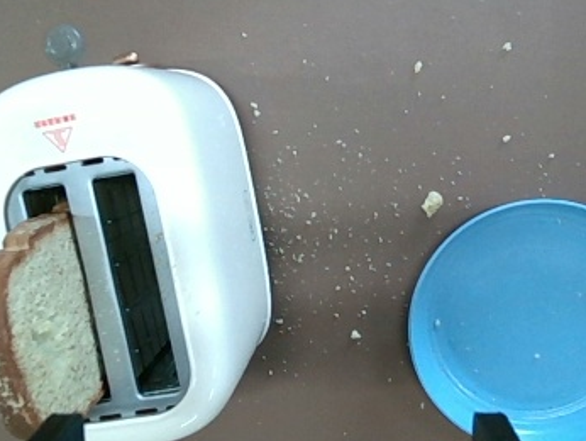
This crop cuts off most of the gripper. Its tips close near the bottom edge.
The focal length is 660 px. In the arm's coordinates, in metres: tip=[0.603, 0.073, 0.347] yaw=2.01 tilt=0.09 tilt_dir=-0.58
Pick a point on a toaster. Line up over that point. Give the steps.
Toaster: at (138, 145)
Spot straight below the gripper: (344, 196)
Gap right in the picture ≈ -0.104 m
Gap up in the picture ≈ 0.056 m
Picture right, in the arm's axes = (cos(yaw), sin(yaw)) = (cos(2.01), sin(2.01)) = (-0.425, 0.905)
Picture up, in the arm's axes = (-sin(yaw), cos(yaw)) = (-0.905, -0.425)
Move = gap right · picture right + gap up · picture up = -0.104 · (-0.425, 0.905) + 0.056 · (-0.905, -0.425) = (-0.006, -0.118) m
New position = tip + move = (0.603, 0.073) + (-0.006, -0.118) = (0.597, -0.045) m
Distance to move = √((-0.006)² + (-0.118)²) = 0.118 m
Lined up before the move (within 0.02 m)? 0.118 ≥ 0.02, so no
